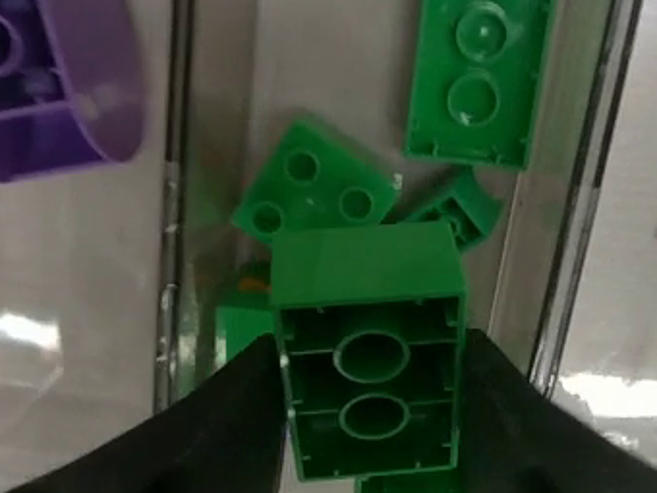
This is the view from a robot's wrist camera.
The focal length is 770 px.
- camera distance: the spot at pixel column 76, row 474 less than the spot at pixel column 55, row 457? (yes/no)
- yes
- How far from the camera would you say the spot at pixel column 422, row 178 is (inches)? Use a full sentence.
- Looking through the camera, the spot at pixel column 422, row 178 is about 8.1 in away.
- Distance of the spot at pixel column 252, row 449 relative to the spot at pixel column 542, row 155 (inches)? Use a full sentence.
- The distance separating the spot at pixel column 542, row 155 and the spot at pixel column 252, row 449 is roughly 4.8 in.
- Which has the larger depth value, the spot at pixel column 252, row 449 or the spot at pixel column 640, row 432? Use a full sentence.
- Of the pair the spot at pixel column 252, row 449 and the spot at pixel column 640, row 432, the one farther out is the spot at pixel column 640, row 432.
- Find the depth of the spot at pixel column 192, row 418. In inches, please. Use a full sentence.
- The photo places the spot at pixel column 192, row 418 at a depth of 4.0 in.
